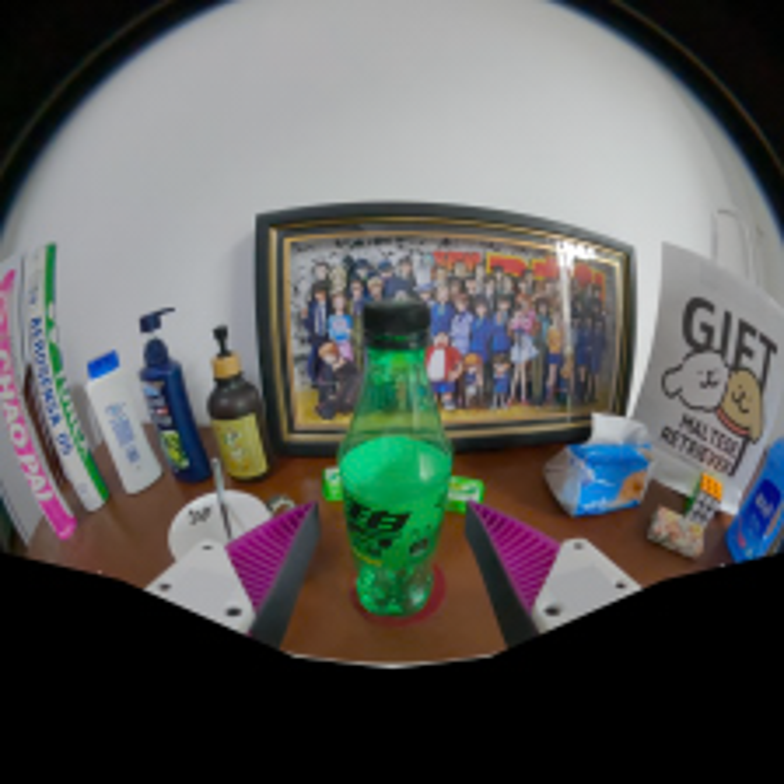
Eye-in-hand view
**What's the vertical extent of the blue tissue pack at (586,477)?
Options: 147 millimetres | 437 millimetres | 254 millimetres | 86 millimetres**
86 millimetres

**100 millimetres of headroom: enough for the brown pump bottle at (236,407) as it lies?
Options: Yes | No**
No

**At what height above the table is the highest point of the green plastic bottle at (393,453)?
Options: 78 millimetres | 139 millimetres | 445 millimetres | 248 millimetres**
248 millimetres

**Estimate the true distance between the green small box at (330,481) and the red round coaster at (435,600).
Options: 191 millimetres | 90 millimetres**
191 millimetres

